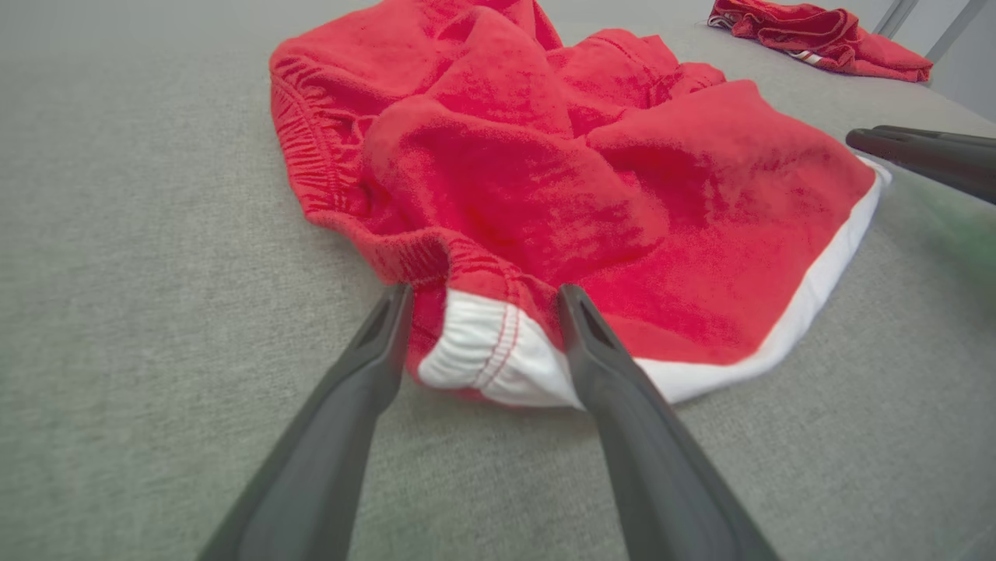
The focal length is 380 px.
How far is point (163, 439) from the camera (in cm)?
10.3
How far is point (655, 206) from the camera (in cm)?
16.2
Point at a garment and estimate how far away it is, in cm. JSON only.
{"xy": [545, 179], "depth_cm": 13.0}
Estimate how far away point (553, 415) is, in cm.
12.0
